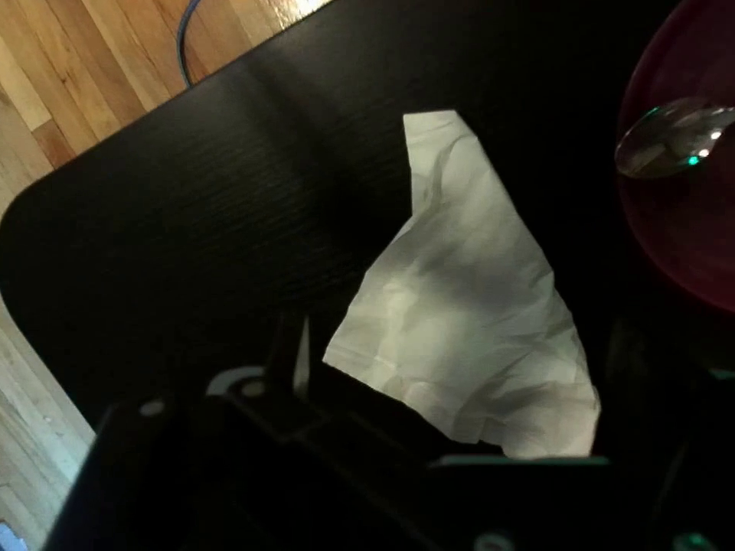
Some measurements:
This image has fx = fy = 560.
Checking: how far is the spot at pixel (413, 311) from my camera right now?
Approximately 33.3 centimeters.
Next, the distance between the spot at pixel (448, 56) and the spot at pixel (407, 200).
Approximately 7.8 centimeters.
What depth would a depth sensor at the camera report for the spot at pixel (3, 242)?
Approximately 36.6 centimeters.
How long would a straight line from the spot at pixel (369, 329) to the spot at pixel (413, 311) be?
Approximately 3.0 centimeters.
